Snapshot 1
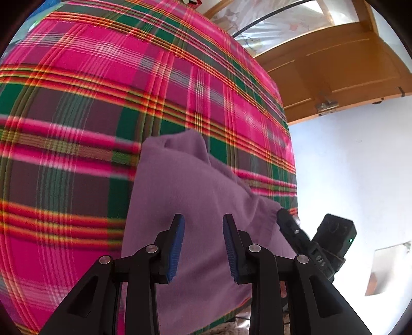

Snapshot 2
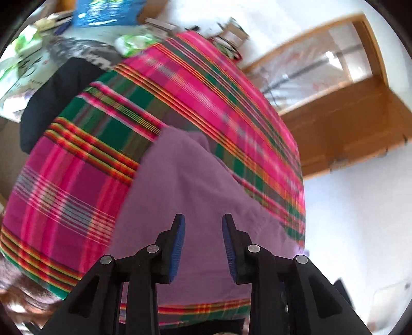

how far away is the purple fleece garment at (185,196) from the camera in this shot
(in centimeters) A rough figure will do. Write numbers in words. twenty-four centimetres
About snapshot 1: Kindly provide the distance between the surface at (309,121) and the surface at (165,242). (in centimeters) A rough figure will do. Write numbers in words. one hundred fifty-nine centimetres
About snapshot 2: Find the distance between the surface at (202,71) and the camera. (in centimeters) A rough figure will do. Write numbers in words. thirty-nine centimetres
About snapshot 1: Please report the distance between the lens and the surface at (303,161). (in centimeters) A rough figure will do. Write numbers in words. one hundred twenty-five centimetres
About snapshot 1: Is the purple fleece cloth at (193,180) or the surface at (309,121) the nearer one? the purple fleece cloth at (193,180)
